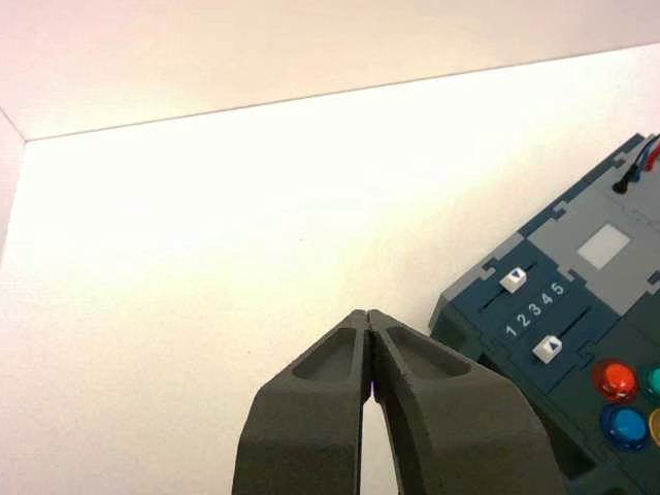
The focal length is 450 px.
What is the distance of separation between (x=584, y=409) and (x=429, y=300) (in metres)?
0.179

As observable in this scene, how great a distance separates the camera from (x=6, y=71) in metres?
0.523

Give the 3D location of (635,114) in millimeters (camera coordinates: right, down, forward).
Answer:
(418, -182, 599)

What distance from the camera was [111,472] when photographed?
1.296 feet

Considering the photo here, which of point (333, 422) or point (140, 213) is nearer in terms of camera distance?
point (333, 422)

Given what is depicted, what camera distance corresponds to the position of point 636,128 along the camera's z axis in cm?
58.5

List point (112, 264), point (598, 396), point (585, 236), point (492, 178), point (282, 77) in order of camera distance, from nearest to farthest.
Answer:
point (598, 396) → point (585, 236) → point (112, 264) → point (492, 178) → point (282, 77)

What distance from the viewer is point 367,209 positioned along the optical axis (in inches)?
21.00

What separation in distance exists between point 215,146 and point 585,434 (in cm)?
51.3

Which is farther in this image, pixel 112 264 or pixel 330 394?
pixel 112 264

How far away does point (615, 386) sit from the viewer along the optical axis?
0.323m

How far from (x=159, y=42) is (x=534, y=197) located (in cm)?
48.4

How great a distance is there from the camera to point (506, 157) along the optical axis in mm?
569

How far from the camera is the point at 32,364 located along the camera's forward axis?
1.474 ft

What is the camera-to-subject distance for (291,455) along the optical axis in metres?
0.069

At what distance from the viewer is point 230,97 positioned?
0.614 m

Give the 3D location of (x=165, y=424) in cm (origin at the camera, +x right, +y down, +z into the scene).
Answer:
(-15.2, 16.5, 41.4)

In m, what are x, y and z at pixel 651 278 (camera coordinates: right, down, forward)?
(0.276, 0.027, 0.376)

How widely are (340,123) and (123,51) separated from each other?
27.9 centimetres

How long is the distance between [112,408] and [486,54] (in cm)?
64.5

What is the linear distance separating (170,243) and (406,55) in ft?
1.315

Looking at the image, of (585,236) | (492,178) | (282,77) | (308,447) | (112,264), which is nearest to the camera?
(308,447)
